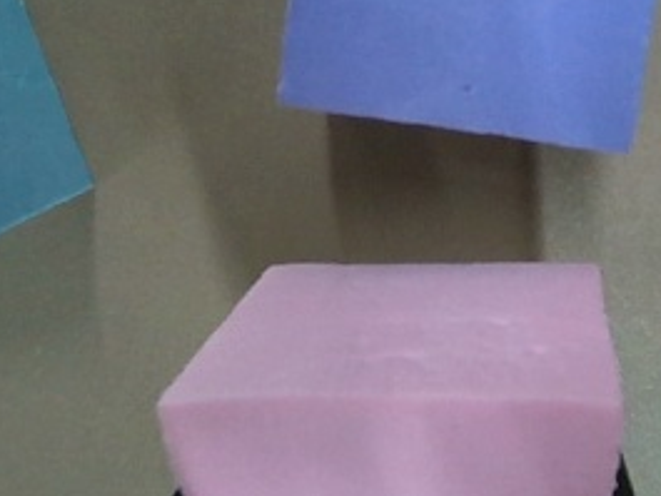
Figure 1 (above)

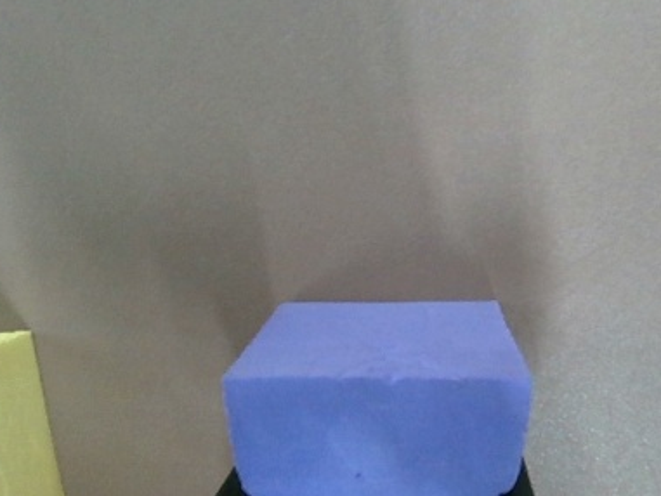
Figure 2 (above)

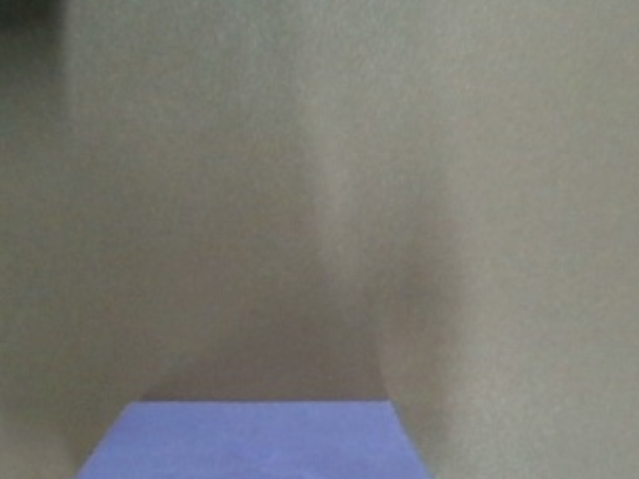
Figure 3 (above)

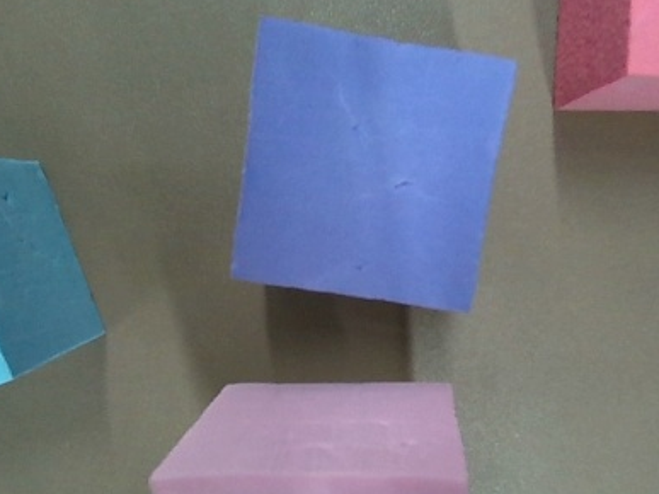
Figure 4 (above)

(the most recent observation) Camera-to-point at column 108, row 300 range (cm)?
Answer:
22.4 centimeters.
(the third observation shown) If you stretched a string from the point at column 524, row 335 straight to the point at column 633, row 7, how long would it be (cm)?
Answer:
7.4 centimeters.
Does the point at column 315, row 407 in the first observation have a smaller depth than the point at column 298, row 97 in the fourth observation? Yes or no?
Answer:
Yes.
